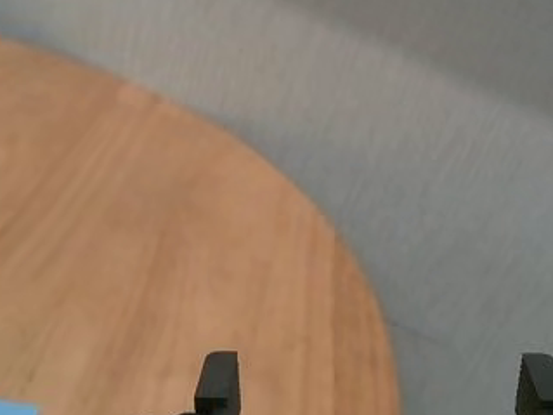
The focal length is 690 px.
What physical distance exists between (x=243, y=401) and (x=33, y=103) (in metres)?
0.31

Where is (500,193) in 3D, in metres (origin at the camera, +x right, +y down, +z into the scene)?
(0.180, -0.011, 0.539)

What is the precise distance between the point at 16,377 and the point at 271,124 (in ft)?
1.06

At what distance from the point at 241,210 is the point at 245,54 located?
0.15 m

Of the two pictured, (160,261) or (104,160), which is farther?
(104,160)

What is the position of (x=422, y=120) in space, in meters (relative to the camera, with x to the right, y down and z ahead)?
(0.116, -0.069, 0.536)

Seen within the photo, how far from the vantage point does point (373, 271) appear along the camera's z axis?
606mm

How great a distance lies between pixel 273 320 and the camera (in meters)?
0.40

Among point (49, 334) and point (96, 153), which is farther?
point (96, 153)

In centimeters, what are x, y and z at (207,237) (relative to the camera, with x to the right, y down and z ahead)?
(-4.4, 1.9, 44.6)

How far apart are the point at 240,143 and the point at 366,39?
135 millimetres

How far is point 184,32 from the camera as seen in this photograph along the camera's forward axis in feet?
1.88

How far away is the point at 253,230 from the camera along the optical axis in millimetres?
467

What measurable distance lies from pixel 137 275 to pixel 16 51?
11.70 inches

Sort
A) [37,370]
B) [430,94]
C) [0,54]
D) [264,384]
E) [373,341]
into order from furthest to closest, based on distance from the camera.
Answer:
[0,54] > [430,94] > [373,341] > [264,384] > [37,370]

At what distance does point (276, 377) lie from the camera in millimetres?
359

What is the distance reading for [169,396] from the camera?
329 millimetres

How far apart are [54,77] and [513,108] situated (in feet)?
1.21

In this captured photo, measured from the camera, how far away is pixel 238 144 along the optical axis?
0.57 meters

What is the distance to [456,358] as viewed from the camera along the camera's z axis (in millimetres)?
615

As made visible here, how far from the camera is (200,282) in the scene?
1.329 ft

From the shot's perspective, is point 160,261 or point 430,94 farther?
point 430,94

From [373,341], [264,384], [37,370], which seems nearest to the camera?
[37,370]
